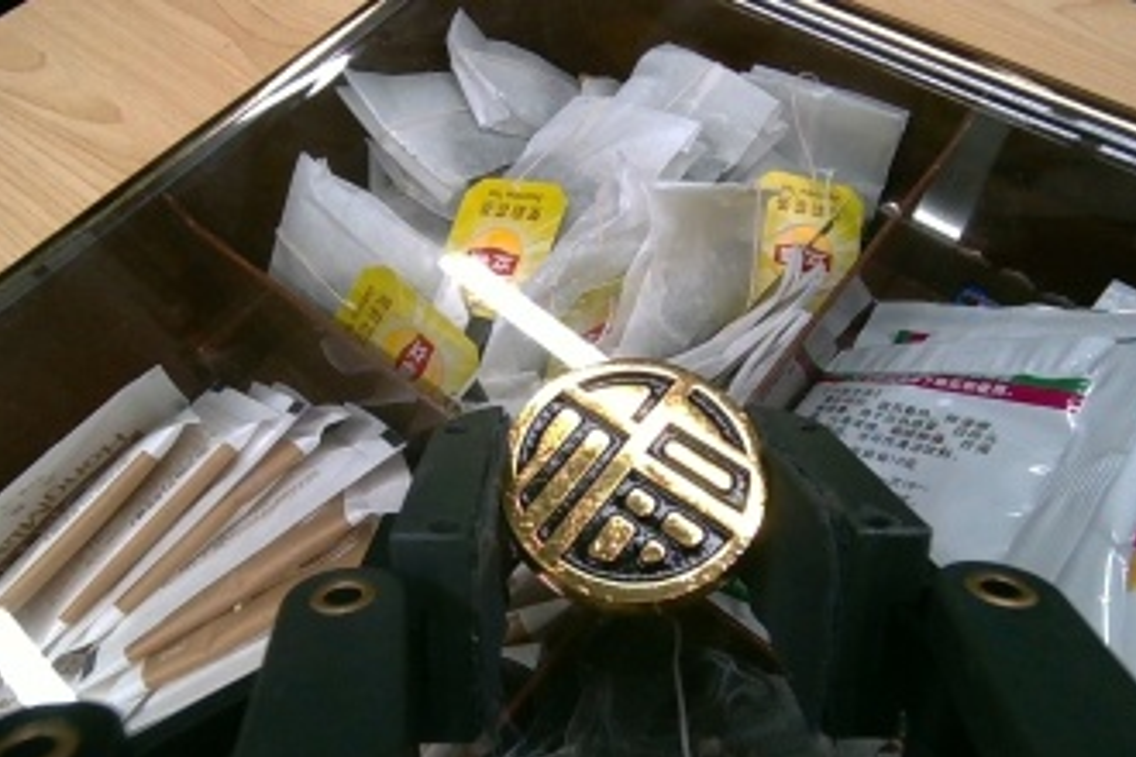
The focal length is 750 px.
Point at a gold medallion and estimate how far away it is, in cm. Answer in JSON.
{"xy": [635, 466], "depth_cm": 9.0}
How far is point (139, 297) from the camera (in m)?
0.161
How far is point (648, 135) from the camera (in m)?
0.161
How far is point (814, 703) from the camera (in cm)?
7.5
